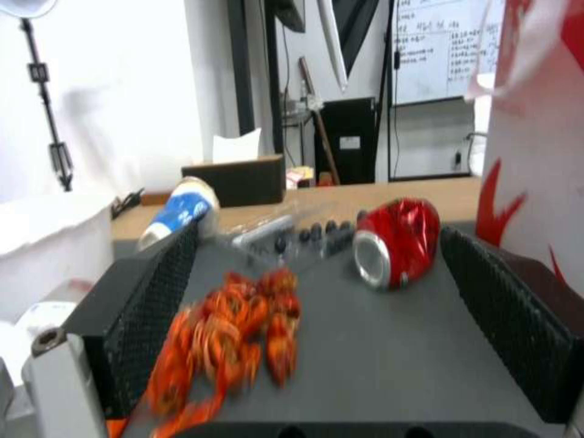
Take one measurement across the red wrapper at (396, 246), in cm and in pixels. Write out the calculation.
Physical size ≈ 10.3 cm
Edge pixels: (396, 200), (396, 286)
Size in the image = 286 − 200 = 86 px
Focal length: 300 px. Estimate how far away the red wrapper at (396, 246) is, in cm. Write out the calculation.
Distance from the camera = focal length × physical size ÷ size in the image = 300 × 10.3 ÷ 86 = 35.9 cm
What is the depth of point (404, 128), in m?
2.476
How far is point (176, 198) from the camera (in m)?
0.469
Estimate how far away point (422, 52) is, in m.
2.127
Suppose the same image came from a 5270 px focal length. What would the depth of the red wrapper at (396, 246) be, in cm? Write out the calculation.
Distance from the camera = focal length × physical size ÷ size in the image = 5270 × 10.3 ÷ 86 = 631.2 cm
